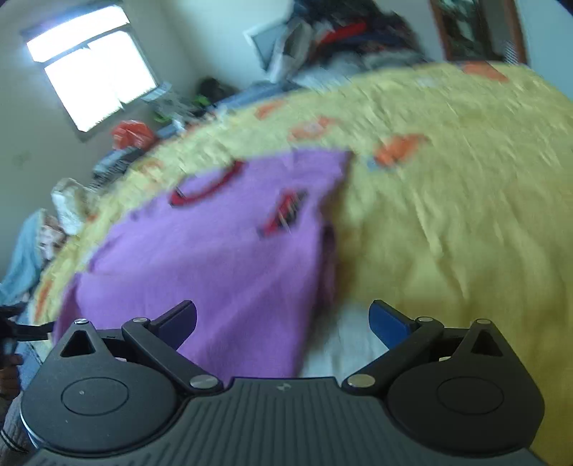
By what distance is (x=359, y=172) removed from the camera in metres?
0.284

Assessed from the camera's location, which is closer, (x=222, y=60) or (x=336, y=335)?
(x=336, y=335)

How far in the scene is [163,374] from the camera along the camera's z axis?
0.203 ft

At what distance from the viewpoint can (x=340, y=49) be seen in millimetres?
1573

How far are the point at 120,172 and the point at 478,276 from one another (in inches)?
53.57

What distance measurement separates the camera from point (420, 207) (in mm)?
206

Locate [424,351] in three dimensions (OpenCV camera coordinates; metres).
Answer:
(0.043, 0.034, 0.071)

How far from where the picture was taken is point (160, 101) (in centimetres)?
219.6

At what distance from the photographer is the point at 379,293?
169 millimetres

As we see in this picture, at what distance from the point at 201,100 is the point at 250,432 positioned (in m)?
3.002

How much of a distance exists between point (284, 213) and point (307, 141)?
20.3 cm

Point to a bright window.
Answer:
(92, 79)

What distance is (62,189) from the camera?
766mm

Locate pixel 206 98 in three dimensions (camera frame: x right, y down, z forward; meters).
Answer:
(-0.856, -1.517, 2.453)

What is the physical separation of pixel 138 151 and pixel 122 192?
31.20 inches

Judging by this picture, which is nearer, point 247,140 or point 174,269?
point 174,269

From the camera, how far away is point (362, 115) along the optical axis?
0.403 meters

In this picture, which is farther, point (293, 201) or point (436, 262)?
point (293, 201)
